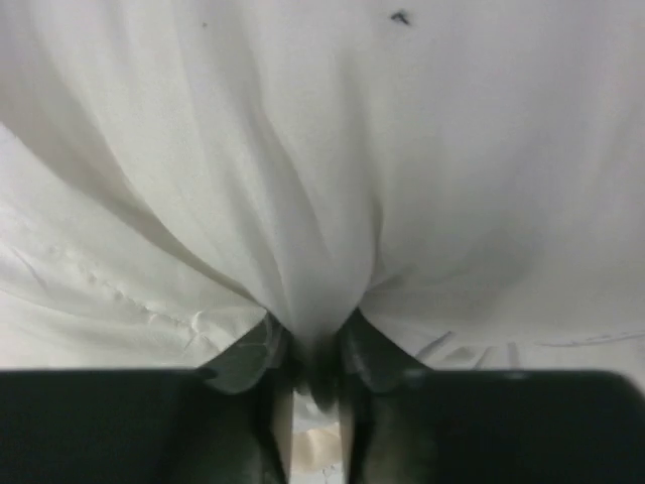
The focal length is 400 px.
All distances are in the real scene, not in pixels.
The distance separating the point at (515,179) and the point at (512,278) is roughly 3 centimetres.
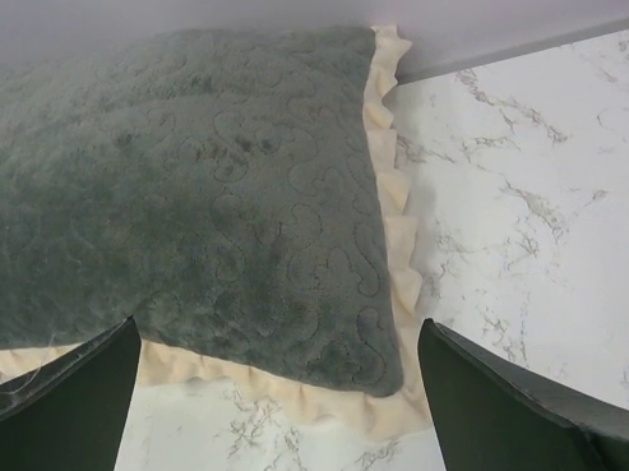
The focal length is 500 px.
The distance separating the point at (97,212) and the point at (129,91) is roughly 11 centimetres.
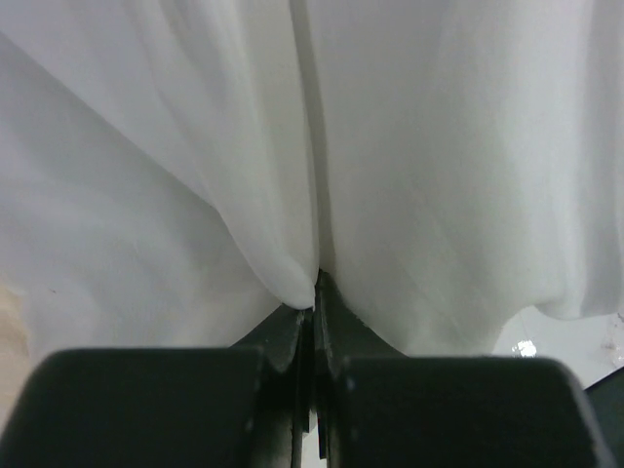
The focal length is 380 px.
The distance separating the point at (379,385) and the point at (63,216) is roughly 18 centimetres.
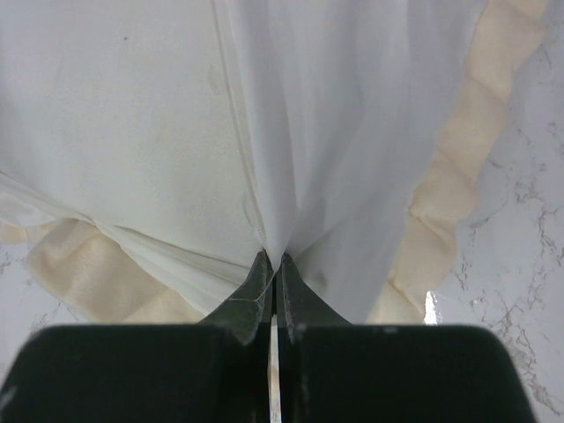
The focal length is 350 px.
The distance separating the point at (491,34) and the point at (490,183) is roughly 12 centimetres.
